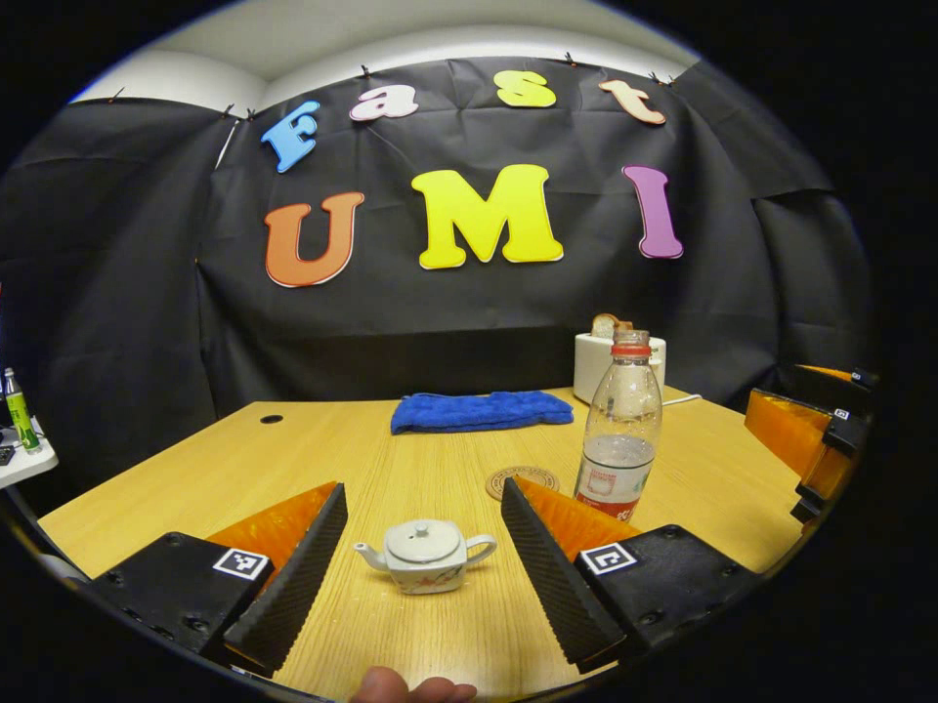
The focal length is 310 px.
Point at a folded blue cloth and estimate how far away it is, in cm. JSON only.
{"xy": [481, 410], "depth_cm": 56.1}
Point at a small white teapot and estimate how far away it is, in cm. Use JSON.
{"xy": [426, 556], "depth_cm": 16.2}
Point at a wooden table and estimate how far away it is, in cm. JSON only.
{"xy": [390, 469], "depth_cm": 40.5}
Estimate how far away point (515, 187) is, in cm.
63.6
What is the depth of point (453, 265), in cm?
69.1
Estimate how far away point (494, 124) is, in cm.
62.3
